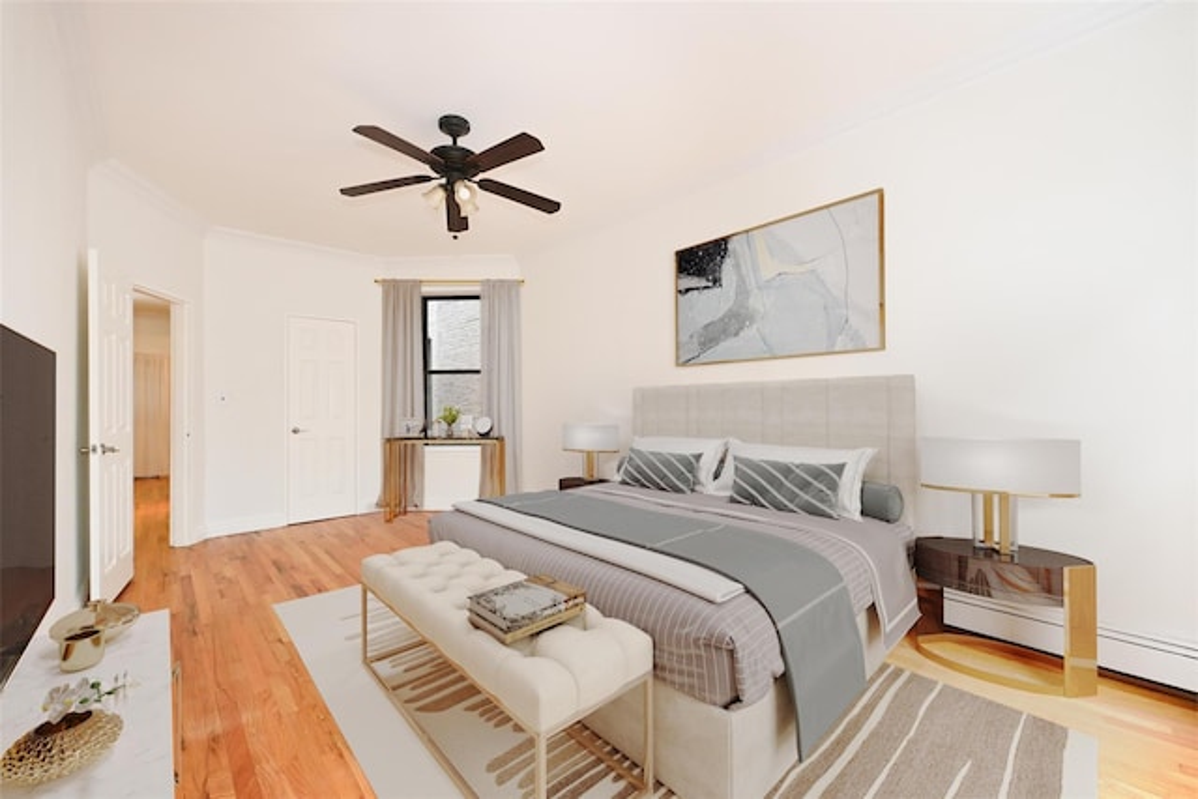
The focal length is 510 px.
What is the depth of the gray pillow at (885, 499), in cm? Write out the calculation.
Opposite edges: (861, 502), (904, 502)
Real span ≈ 22.4 cm
Span in the image = 904 - 861 = 43 px
Distance = focal length · real span / span in the image = 510 · 22.4 / 43 = 265.7 cm
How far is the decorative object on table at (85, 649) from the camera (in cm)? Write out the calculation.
Opposite edges: (82, 628), (82, 671)
Real span ≈ 11.5 cm
Span in the image = 671 - 628 = 43 px
Distance = focal length · real span / span in the image = 510 · 11.5 / 43 = 136.4 cm
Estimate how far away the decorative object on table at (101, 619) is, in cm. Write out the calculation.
Opposite edges: (53, 623), (137, 619)
Real span ≈ 24.5 cm
Span in the image = √((137 - 53)² + (623 - 619)²) = 84 px
Distance = focal length · real span / span in the image = 510 · 24.5 / 84 = 148.8 cm
